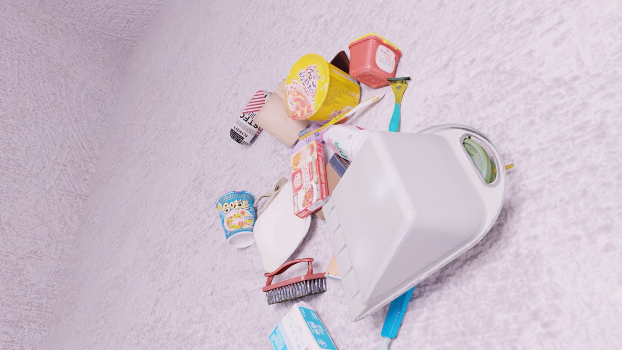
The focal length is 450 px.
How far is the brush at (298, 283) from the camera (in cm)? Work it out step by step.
Edges: (262, 288), (325, 272)
Actual size parallel to the image plane ≈ 12.1 cm
Size in pixels = √((325 - 262)² + (288 - 272)²) = 65 px
Distance = focal length · actual size / size in pixels = 450 · 12.1 / 65 = 83.8 cm
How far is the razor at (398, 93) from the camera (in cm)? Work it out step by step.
Edges: (398, 77), (399, 131)
Actual size parallel to the image plane ≈ 9.8 cm
Size in pixels = √((399 - 398)² + (131 - 77)²) = 54 px
Distance = focal length · actual size / size in pixels = 450 · 9.8 / 54 = 81.7 cm
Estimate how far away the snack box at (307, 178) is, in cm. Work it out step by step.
Edges: (306, 144), (311, 213)
Actual size parallel to the image plane ≈ 13.9 cm
Size in pixels = √((311 - 306)² + (213 - 144)²) = 69 px
Distance = focal length · actual size / size in pixels = 450 · 13.9 / 69 = 90.7 cm
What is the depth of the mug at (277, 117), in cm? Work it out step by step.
Edges: (285, 80), (254, 122)
Actual size parallel to the image plane ≈ 12.0 cm
Size in pixels = √((285 - 254)² + (122 - 80)²) = 52 px
Distance = focal length · actual size / size in pixels = 450 · 12.0 / 52 = 103.8 cm
